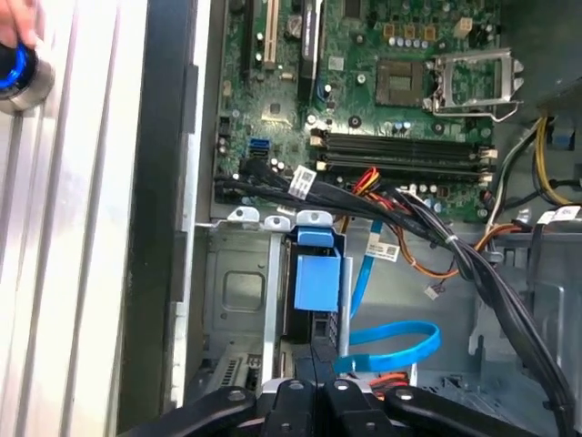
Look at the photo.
(1) Is pixel x=27, y=225 set back farther from the camera than pixel x=326, y=349? (Y/N)
Solution: Y
(2) Tell me the distance between the camera and pixel x=186, y=318. (in centimeters) Leave out the unit.
Solution: 16.4
(3) Which is closer to the camera if you compare pixel x=225, y=413 and pixel x=366, y=150?
Solution: pixel x=225, y=413
(4) For this image, determine the depth of pixel x=54, y=379. (in centimeters) Leave out the unit.
Solution: 32.9
(5) Depth reading at pixel x=124, y=350 in centimeters? Leave out the unit.
Solution: 15.6
